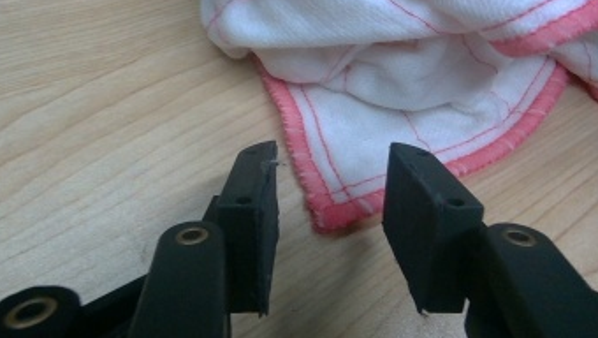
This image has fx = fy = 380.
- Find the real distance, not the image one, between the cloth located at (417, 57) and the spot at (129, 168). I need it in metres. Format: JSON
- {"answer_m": 0.095}
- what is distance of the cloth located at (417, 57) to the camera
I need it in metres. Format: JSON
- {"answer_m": 0.117}
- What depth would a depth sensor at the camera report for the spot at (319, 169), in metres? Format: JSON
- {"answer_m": 0.122}
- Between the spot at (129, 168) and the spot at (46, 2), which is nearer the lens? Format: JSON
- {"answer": "spot at (129, 168)"}
